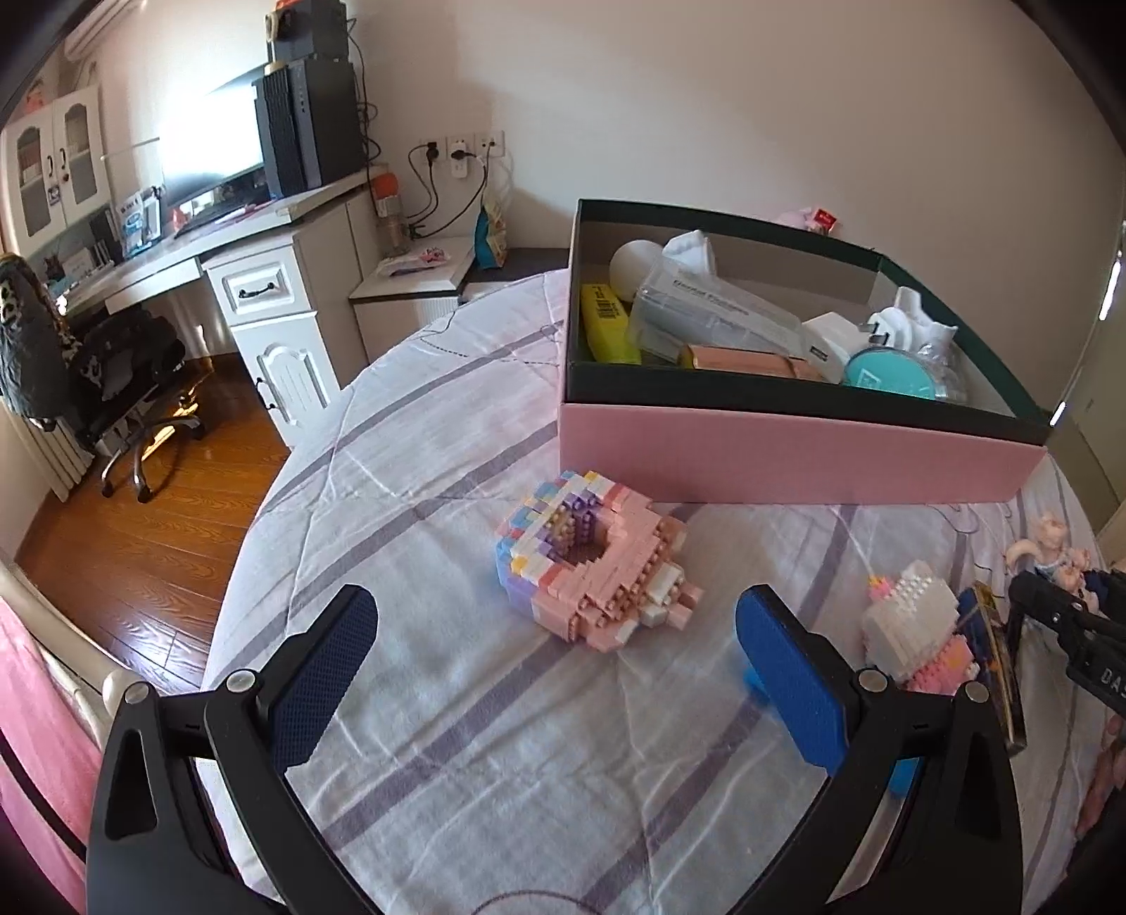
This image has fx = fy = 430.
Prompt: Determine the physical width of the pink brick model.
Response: 61 millimeters.

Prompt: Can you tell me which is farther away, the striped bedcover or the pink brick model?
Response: The pink brick model.

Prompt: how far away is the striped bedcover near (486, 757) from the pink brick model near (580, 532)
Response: 77 millimeters.

